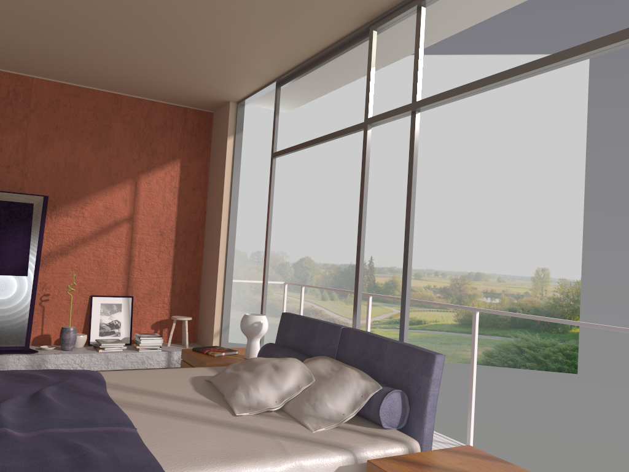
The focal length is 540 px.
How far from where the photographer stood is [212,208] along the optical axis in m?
6.61

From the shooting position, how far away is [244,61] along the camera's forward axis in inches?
199

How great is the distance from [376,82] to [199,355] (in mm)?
20735

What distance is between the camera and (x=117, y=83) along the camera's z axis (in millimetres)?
5964

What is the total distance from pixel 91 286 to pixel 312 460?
4.68m

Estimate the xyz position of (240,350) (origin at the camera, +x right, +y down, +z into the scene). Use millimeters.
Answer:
(-627, 965, 4613)

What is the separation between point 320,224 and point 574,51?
20765 mm

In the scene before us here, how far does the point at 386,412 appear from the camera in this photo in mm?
2587

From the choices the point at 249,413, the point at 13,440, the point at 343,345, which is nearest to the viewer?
the point at 13,440

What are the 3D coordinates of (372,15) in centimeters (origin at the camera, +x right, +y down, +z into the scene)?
(42, -160, 396)

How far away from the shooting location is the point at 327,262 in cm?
2314

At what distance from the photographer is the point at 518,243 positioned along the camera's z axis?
21.8 meters

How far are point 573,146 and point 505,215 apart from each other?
3.78m

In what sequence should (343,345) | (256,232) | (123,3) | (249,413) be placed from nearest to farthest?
(249,413) → (343,345) → (123,3) → (256,232)

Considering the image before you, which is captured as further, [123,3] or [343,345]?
[123,3]

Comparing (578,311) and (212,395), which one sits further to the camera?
(578,311)

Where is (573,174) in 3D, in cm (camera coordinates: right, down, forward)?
(1029, -245, 2165)

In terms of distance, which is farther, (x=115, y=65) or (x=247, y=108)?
(x=247, y=108)

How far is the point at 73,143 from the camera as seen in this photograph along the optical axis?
19.8ft

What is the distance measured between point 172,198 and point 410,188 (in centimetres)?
382

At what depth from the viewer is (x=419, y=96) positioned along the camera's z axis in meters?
3.61

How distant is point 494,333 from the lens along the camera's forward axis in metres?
21.8

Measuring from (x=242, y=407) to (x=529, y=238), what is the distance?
21.1 metres
